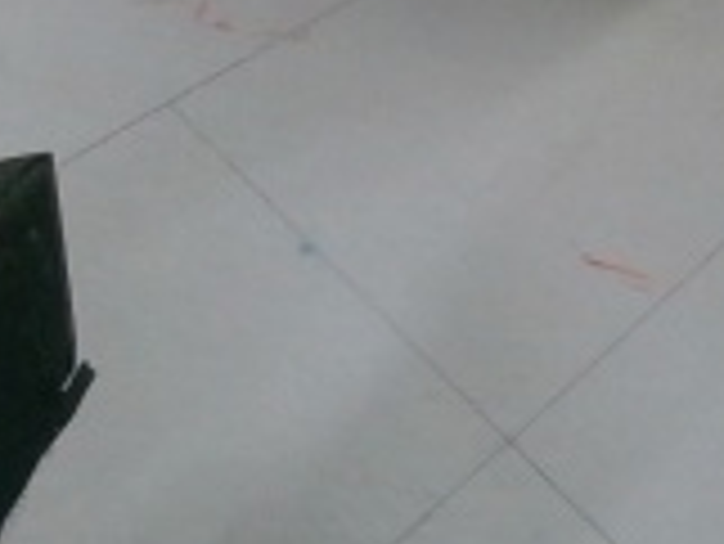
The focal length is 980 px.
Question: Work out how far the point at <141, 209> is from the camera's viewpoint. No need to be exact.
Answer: 18 centimetres.

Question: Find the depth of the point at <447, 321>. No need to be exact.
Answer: 17 centimetres.

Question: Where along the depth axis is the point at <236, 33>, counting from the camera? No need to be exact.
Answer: 20 centimetres.

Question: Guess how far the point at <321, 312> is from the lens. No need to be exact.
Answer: 17 centimetres.

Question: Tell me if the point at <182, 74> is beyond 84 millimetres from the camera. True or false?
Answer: True.

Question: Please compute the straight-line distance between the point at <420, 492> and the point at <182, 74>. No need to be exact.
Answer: 10 centimetres.

